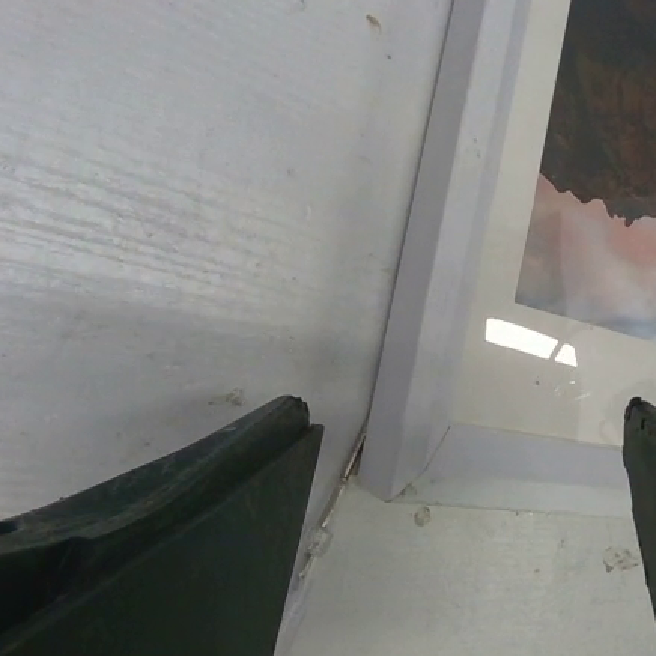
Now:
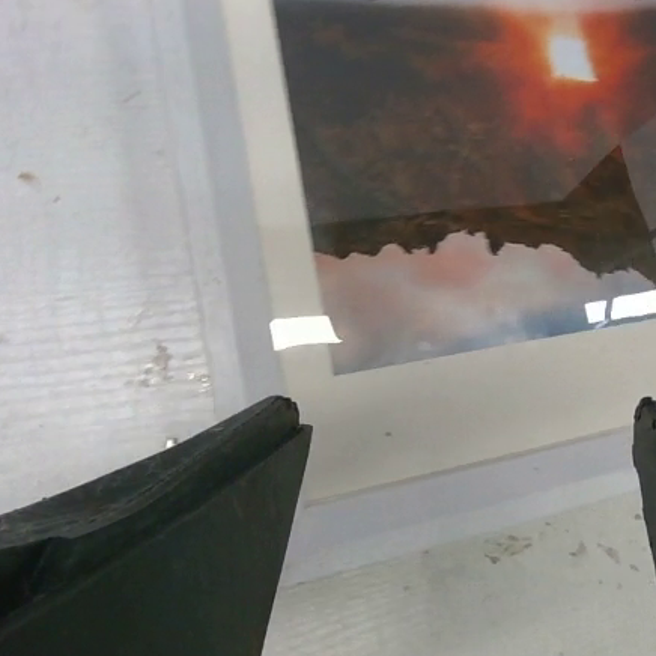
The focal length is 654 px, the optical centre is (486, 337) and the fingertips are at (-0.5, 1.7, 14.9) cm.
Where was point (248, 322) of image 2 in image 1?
[481, 208]
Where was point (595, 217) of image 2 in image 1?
out of view
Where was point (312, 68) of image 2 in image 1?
out of view
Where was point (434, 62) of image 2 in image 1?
out of view
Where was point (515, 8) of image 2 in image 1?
out of view
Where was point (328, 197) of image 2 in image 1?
[568, 126]
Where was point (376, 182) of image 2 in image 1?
[608, 134]
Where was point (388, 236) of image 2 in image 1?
[600, 191]
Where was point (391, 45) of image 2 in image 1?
out of view
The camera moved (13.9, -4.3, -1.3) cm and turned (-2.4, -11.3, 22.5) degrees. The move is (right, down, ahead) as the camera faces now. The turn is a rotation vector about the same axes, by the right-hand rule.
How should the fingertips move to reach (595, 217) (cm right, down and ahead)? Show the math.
Same point in image 1: out of view, so can't triangulate
Estimated depth ≈ 30.4 cm
Right of the camera = (x - centre x) * depth / focal length = (595 - 486) * 30.4 / 654 = 5.1 cm
Down from the camera = (y - centre y) * depth / focal length = (217 - 337) * 30.4 / 654 = -5.6 cm
From the fingertips = (right, down, depth) - fingertips = (5.1, -5.6, 30.4) - (-0.5, 1.7, 14.9) = (5.6, -7.3, 15.5) cm
Would the fingertips close on that exact spot? no
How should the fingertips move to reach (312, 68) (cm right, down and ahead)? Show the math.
Same point in image 1: out of view, so can't triangulate
Estimated depth ≈ 26.8 cm
Right of the camera = (x - centre x) * depth / focal length = (312 - 486) * 26.8 / 654 = -7.1 cm
Down from the camera = (y - centre y) * depth / focal length = (68 - 337) * 26.8 / 654 = -11.0 cm
From the fingertips = (right, down, depth) - fingertips = (-7.1, -11.0, 26.8) - (-0.5, 1.7, 14.9) = (-6.6, -12.7, 11.9) cm
Would the fingertips close on that exact spot? no
